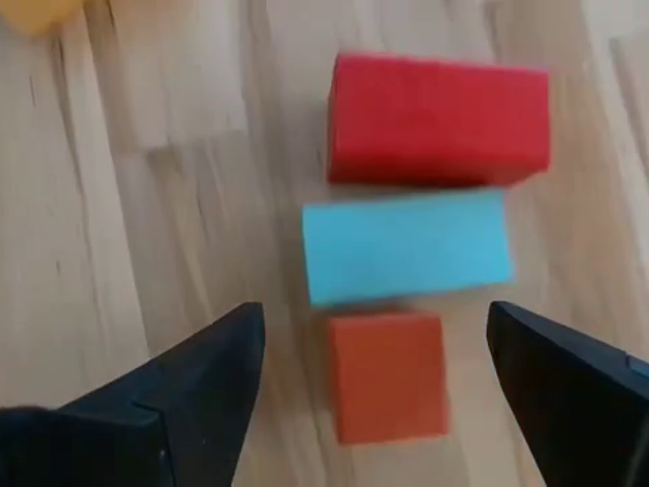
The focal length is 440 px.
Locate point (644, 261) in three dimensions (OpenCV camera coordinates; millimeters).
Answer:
(111, 6, 147)

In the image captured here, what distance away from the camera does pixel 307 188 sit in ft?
0.471

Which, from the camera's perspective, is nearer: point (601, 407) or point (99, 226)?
point (601, 407)

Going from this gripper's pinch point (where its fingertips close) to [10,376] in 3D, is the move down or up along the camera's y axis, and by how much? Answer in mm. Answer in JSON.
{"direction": "down", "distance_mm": 21}

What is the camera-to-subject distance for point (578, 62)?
153mm

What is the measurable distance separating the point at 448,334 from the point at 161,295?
92 millimetres

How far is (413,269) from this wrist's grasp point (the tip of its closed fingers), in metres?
0.023

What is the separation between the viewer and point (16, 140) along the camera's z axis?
140 millimetres

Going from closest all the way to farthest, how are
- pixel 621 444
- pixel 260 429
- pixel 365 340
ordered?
pixel 621 444 → pixel 365 340 → pixel 260 429

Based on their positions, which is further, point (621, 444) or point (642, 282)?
point (642, 282)

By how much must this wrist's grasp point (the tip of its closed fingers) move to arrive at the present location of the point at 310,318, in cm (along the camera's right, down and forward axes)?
(-1.9, 0.5, 3.1)

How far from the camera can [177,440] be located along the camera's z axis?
64mm

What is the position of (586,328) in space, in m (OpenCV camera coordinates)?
(0.088, 0.028, 0.144)

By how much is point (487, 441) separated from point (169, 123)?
0.474ft

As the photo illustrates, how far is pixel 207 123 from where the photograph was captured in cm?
14.4

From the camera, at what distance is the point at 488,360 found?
141mm

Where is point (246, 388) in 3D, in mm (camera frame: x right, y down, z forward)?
(-16, 31, 93)

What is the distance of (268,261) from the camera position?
14.1 centimetres

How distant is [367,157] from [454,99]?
0.029 m

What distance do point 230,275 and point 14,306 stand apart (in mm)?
65

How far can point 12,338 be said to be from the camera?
13.4 cm

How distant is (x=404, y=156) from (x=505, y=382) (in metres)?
0.061

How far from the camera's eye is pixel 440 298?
142 mm

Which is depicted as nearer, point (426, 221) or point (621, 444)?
point (621, 444)

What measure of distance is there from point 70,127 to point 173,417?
11.5 cm

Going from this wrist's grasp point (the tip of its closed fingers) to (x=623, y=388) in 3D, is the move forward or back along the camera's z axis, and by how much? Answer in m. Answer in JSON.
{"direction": "back", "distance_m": 0.047}

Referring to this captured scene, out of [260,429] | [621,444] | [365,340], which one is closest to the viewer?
[621,444]
